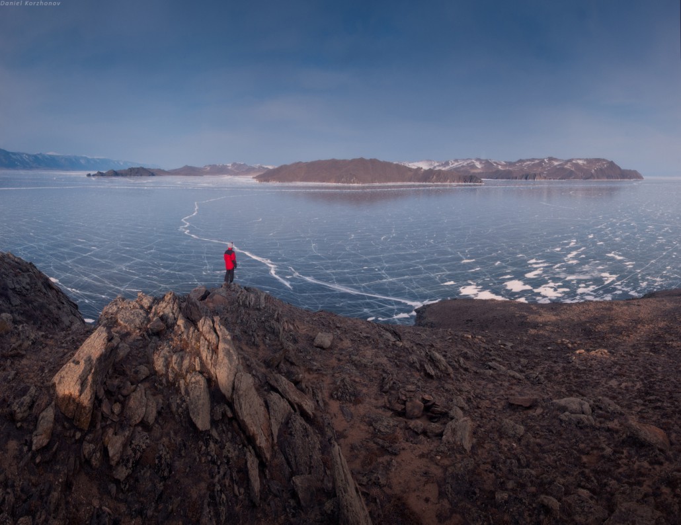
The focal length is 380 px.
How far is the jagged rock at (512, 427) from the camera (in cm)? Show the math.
Edges: (501, 423), (524, 434)
Actual size: about 36.7 cm
Size in the image = sqrt((524 - 501)^2 + (434 - 423)^2) = 25 px
Distance from the camera = focal length * actual size / size in the image = 380 * 36.7 / 25 = 557.8 cm
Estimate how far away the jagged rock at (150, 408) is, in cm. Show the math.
Edges: (153, 396), (148, 425)
Actual size: about 35.4 cm
Size in the image = sqrt((153 - 148)^2 + (425 - 396)^2) = 29 px
Distance from the camera = focal length * actual size / size in the image = 380 * 35.4 / 29 = 463.9 cm
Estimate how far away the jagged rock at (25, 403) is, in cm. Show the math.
Edges: (37, 391), (13, 417)
Actual size: about 38.2 cm
Size in the image = sqrt((37 - 13)^2 + (417 - 391)^2) = 35 px
Distance from the camera = focal length * actual size / size in the image = 380 * 38.2 / 35 = 414.7 cm
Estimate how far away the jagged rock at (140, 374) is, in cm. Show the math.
Edges: (131, 374), (150, 374)
Actual size: about 25.5 cm
Size in the image = 150 - 131 = 19 px
Distance from the camera = focal length * actual size / size in the image = 380 * 25.5 / 19 = 510.0 cm
